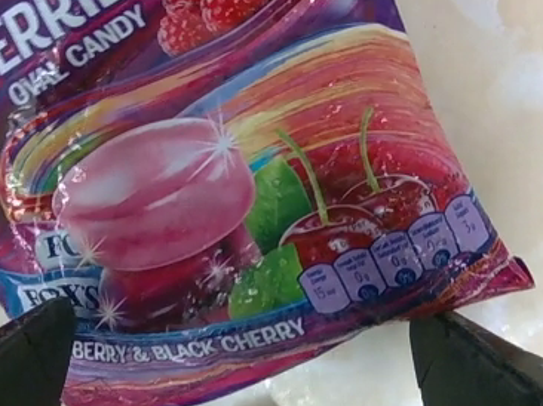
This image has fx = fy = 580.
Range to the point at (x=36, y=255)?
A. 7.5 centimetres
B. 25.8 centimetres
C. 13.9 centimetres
C
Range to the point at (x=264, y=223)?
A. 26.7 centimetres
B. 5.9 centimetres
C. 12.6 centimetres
C
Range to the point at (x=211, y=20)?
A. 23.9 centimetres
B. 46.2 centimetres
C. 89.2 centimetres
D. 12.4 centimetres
D
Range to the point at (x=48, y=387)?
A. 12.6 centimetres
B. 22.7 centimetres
A
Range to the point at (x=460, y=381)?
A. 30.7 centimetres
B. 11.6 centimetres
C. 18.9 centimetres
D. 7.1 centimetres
B
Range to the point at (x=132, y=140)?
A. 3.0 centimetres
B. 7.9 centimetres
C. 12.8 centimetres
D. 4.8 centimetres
C
